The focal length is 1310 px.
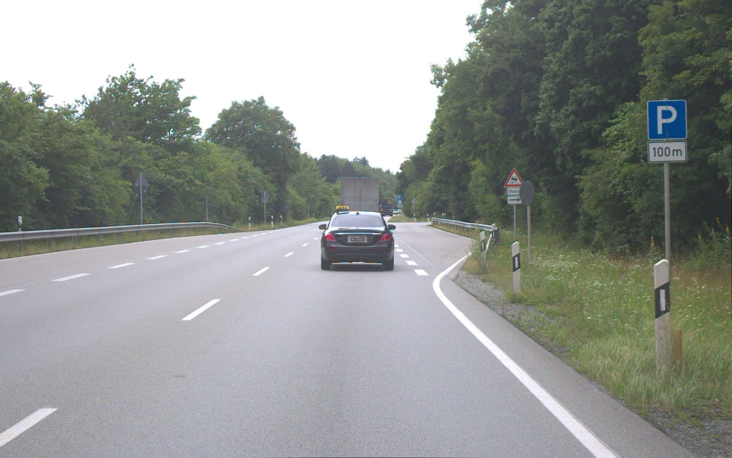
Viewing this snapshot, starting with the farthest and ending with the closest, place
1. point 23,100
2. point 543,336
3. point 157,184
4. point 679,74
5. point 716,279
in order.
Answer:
point 157,184
point 23,100
point 679,74
point 716,279
point 543,336

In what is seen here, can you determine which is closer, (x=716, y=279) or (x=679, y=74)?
(x=716, y=279)

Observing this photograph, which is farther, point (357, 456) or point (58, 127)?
point (58, 127)

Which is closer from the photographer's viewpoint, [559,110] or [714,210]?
[714,210]

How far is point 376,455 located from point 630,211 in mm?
35108

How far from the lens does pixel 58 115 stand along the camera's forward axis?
56224mm

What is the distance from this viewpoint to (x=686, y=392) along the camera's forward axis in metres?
9.92

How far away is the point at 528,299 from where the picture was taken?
2157 cm

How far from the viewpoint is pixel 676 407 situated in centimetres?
980

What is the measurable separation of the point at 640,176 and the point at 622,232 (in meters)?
5.45

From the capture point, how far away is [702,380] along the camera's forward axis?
10.5 metres

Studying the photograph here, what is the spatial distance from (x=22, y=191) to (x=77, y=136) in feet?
19.4

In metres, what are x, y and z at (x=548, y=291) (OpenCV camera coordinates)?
(3.16, 1.14, 22.35)

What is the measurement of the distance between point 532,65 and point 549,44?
3.79 ft

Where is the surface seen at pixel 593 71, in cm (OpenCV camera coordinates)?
(845, -557, 4806)

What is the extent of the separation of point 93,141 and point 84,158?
142 inches

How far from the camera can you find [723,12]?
34.5m

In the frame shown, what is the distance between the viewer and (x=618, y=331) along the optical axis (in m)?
15.3

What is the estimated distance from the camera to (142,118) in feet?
248

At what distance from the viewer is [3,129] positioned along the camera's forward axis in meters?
44.8

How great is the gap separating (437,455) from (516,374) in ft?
13.2

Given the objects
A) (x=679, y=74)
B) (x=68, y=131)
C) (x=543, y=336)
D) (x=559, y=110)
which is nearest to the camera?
(x=543, y=336)

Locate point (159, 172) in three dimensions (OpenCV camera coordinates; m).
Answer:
(-11.94, -3.00, 76.59)
